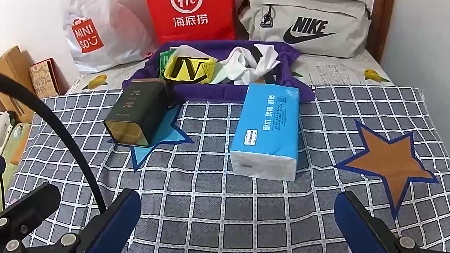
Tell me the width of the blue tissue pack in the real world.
8.3 centimeters.

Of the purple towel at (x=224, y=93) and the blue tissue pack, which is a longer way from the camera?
The purple towel.

